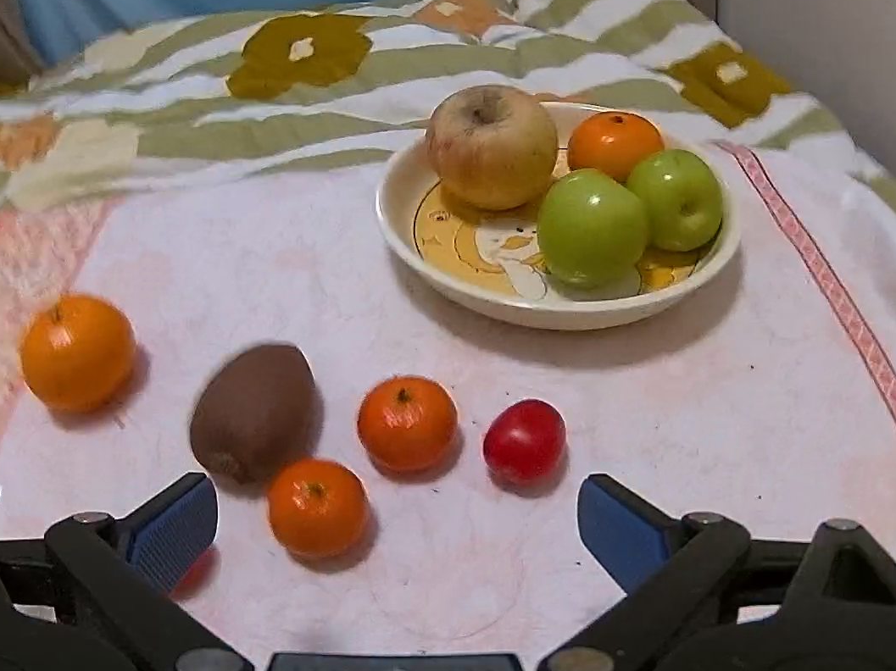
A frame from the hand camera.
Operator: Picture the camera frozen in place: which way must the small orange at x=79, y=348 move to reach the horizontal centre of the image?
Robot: right
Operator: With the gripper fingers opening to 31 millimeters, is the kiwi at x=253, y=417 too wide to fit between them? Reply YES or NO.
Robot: YES
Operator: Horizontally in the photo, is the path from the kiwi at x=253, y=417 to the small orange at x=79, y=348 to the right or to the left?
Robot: left
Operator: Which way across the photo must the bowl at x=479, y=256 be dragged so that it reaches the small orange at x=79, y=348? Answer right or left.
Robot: left
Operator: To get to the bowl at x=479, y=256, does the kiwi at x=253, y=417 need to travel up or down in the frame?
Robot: up
